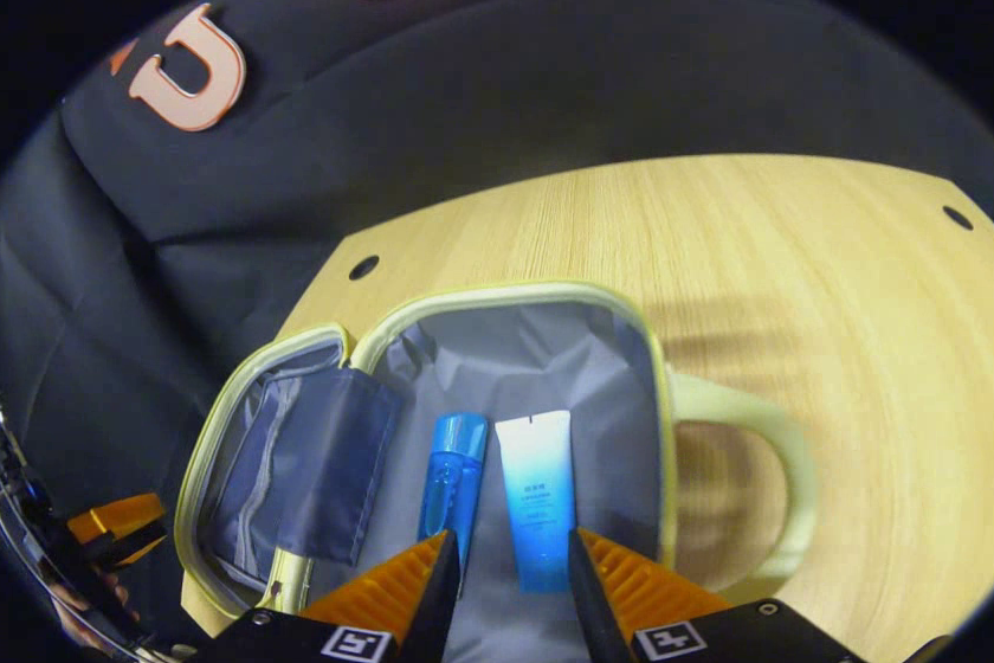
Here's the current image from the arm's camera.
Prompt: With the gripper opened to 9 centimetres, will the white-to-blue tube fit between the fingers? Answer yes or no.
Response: Yes.

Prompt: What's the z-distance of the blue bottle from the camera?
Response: ~21.7 centimetres.

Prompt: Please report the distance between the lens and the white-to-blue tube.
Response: ~20.0 centimetres.

